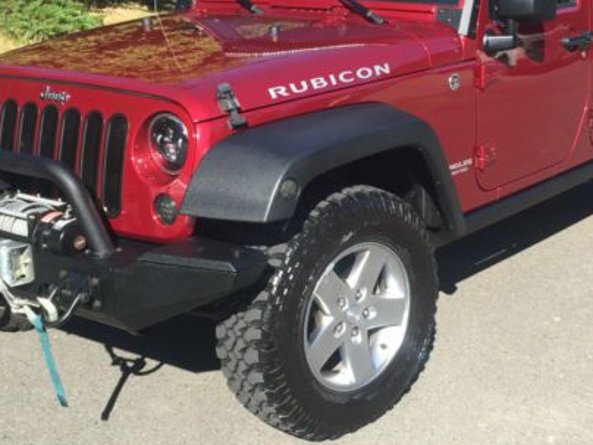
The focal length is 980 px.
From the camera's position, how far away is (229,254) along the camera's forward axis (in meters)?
3.11

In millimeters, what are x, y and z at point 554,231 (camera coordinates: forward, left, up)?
(5946, -1599, -57)

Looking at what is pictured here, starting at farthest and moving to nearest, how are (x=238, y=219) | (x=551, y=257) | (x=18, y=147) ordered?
(x=551, y=257) → (x=18, y=147) → (x=238, y=219)

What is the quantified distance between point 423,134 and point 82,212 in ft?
4.17

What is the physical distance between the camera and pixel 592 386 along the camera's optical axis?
394cm

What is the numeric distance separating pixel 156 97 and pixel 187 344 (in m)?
1.55

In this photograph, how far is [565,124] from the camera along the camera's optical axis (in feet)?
15.6

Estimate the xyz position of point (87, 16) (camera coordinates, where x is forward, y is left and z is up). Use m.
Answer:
(16.65, 3.47, 3.44)

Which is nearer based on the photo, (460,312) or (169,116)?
(169,116)

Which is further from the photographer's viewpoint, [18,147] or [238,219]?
[18,147]

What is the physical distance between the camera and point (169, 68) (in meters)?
3.51

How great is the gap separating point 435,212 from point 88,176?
4.62 feet

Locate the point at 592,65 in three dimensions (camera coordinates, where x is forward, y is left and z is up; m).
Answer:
(4.85, -1.51, 0.80)

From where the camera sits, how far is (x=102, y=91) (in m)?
3.45

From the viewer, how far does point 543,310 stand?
15.5ft

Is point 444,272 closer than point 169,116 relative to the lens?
No

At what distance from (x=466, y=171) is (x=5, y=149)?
6.03 ft

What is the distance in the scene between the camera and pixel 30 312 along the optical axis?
3459 mm

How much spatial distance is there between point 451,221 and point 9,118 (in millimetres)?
1753

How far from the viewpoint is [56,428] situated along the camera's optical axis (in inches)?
151

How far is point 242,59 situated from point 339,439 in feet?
4.73

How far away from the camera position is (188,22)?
4451mm

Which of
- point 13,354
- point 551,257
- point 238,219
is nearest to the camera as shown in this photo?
point 238,219
